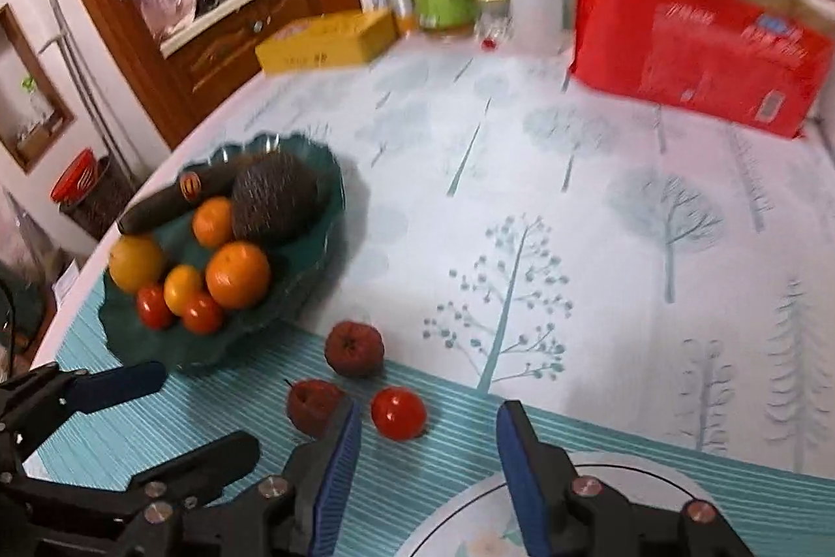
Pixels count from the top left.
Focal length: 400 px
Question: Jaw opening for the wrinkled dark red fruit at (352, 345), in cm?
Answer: approximately 3.2 centimetres

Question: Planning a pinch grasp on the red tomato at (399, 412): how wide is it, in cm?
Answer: approximately 2.7 centimetres

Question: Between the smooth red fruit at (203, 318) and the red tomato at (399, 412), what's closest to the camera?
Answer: the red tomato

